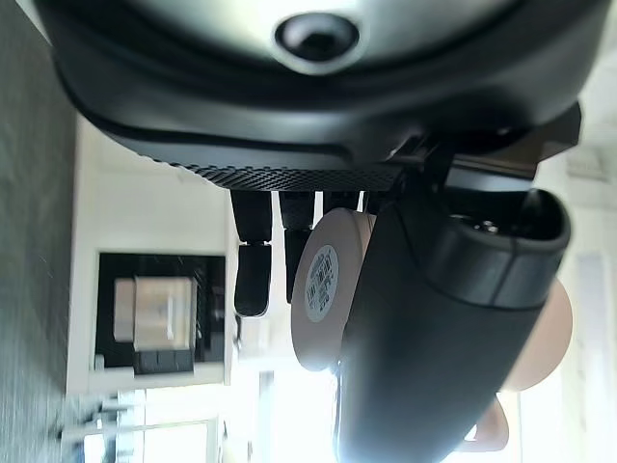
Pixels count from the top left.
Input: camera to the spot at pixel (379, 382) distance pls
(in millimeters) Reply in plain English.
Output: The spot at pixel (379, 382) sits 70 mm from the camera.
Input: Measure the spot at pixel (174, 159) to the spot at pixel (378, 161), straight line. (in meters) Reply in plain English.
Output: Straight-line distance, the spot at pixel (174, 159) to the spot at pixel (378, 161): 0.043 m.
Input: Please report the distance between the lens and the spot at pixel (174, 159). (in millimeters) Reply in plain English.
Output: From where the picture was taken, the spot at pixel (174, 159) is about 63 mm away.
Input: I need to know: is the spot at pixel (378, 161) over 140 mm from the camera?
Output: nope
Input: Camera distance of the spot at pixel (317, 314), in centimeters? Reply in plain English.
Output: In this image, the depth of the spot at pixel (317, 314) is roughly 11.9 cm.
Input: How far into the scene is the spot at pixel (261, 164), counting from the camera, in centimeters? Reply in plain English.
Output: From where the picture was taken, the spot at pixel (261, 164) is about 6.3 cm away.
